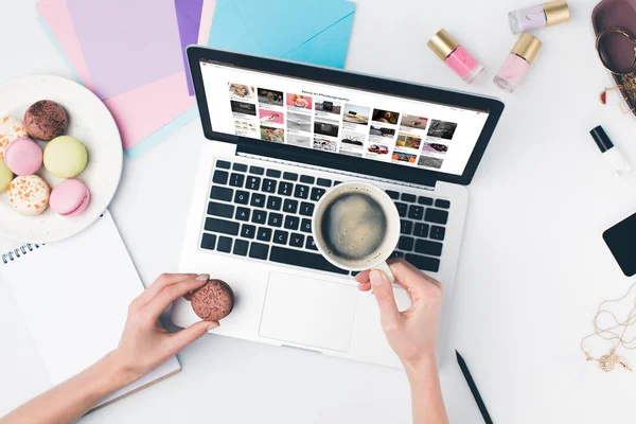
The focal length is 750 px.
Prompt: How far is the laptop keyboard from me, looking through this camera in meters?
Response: 0.834

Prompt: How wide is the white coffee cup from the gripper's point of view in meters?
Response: 0.092

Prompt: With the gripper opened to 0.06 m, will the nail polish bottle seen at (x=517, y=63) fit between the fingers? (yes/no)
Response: yes

